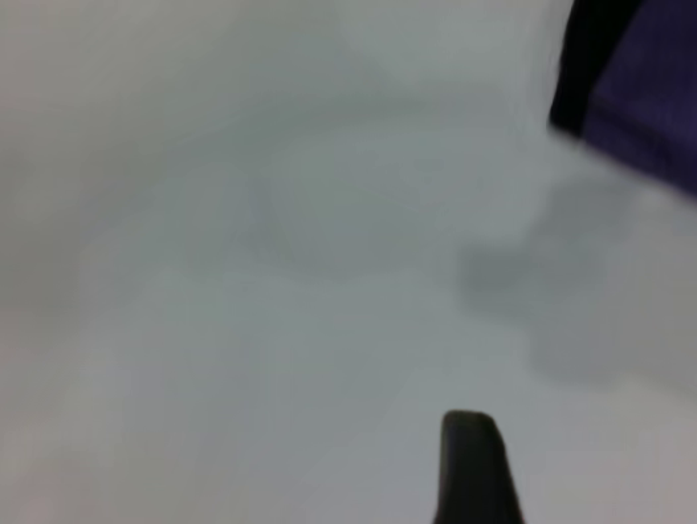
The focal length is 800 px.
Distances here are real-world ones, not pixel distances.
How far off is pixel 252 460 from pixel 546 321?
108 millimetres

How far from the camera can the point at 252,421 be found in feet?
0.88

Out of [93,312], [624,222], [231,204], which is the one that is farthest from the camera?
[93,312]

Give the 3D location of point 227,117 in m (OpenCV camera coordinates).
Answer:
(-0.037, -0.045, 0.246)

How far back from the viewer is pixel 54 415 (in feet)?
0.95

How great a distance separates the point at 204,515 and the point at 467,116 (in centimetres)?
16.2

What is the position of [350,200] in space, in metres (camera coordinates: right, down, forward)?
(0.001, -0.018, 0.242)

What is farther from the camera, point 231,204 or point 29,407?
point 29,407

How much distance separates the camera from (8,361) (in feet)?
0.95

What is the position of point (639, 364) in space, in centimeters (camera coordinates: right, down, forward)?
(8.1, 2.9, 23.1)

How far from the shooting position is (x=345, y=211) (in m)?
0.24

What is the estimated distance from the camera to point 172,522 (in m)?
0.28

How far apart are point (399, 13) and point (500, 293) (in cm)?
8.5

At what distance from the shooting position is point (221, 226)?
0.836ft

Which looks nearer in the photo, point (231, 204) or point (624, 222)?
point (624, 222)

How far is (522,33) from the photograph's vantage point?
0.721 feet

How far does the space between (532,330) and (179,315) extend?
113 millimetres

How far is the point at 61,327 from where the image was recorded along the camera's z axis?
0.28 metres

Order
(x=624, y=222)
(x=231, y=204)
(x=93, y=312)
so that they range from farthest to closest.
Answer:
(x=93, y=312)
(x=231, y=204)
(x=624, y=222)

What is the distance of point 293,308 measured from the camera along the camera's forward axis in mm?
254

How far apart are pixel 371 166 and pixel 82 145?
9.7cm

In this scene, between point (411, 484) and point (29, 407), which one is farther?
point (29, 407)

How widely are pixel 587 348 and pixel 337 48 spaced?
0.368 ft
